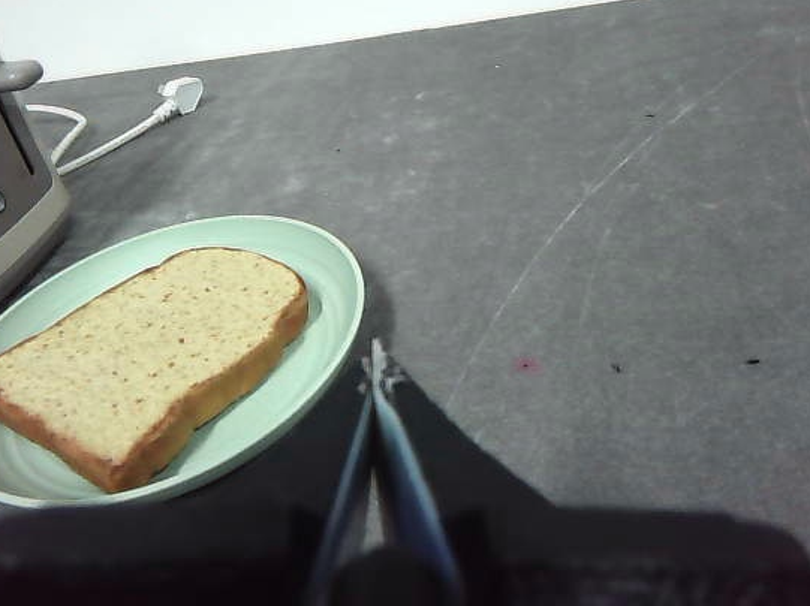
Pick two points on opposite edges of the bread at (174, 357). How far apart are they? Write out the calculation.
Real size ~ 13.6 cm
Edge pixels: (35, 440), (301, 283)
Size in pixels = sqrt((301 - 35)**2 + (440 - 283)**2) = 309 px
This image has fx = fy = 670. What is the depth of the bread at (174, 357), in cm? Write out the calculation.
Depth = focal length * real size / size in pixels = 670 * 13.6 / 309 = 29.5 cm
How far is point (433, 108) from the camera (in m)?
0.560
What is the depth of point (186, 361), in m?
0.308
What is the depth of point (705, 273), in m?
0.325
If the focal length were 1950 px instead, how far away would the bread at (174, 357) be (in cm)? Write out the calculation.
Depth = focal length * real size / size in pixels = 1950 * 13.6 / 309 = 85.8 cm
